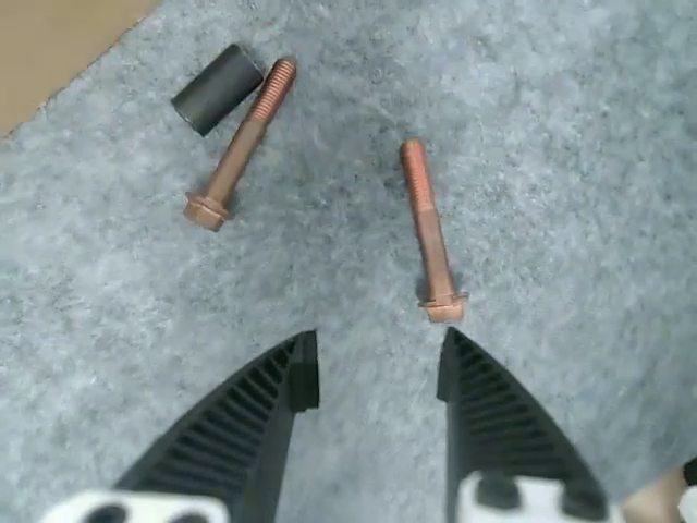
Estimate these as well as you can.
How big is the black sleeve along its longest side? 34 mm
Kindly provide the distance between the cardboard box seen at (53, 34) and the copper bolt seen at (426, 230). 155 mm
